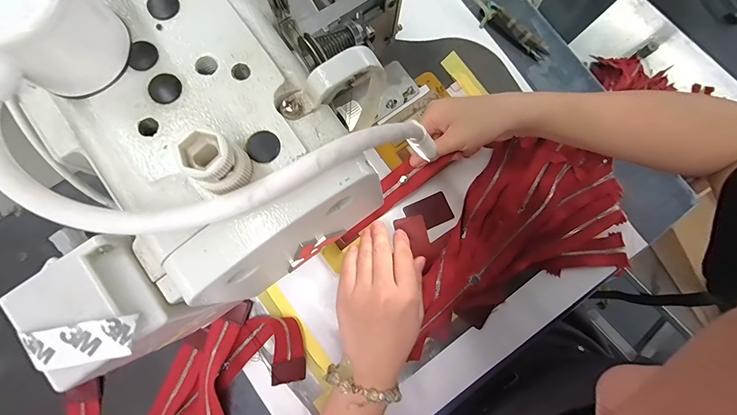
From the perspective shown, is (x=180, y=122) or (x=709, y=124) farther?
(x=709, y=124)

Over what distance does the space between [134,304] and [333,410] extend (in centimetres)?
21.1

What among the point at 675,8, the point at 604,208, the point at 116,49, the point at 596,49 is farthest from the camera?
the point at 675,8

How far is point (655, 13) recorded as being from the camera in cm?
74.2

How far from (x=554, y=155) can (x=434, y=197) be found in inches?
5.74

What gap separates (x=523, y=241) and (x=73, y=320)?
36.4 centimetres

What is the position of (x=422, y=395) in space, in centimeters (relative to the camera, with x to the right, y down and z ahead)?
(5.9, 20.5, 36.8)

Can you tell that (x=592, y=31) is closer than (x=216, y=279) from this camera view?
No

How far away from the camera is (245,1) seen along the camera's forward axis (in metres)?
0.147

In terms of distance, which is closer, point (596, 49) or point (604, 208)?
point (604, 208)

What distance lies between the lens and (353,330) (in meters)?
0.283

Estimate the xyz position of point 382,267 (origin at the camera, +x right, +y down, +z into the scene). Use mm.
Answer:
(12, 52, 292)

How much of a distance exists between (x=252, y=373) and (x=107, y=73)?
13.09 inches

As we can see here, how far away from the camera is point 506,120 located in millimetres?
303

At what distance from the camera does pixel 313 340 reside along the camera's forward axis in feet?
1.206

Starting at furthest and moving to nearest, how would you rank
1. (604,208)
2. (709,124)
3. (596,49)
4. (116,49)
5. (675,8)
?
(675,8), (596,49), (604,208), (709,124), (116,49)

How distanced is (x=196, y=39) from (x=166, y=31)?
12 millimetres

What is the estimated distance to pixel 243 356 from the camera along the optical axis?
0.358 metres

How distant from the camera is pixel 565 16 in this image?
1.370 metres

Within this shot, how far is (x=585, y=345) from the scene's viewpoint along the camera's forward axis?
0.497m

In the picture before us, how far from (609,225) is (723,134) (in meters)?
0.138

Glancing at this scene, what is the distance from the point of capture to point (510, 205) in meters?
0.365

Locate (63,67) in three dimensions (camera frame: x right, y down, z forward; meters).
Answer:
(-0.107, -0.049, 0.118)
